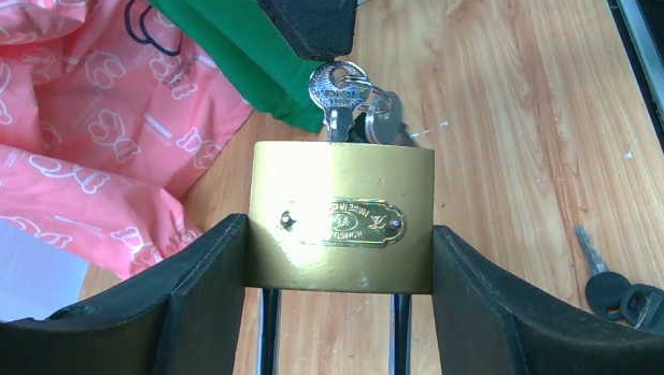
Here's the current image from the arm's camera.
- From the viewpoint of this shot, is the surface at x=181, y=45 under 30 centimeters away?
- No.
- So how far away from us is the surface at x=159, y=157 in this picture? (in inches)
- 22.4 inches.
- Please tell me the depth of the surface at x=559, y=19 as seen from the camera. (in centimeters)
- 38.2 centimeters.
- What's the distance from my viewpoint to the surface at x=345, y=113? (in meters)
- 0.159 meters.
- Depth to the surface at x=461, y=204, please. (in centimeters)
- 36.7 centimeters.
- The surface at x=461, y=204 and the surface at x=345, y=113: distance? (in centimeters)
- 23.2 centimeters.
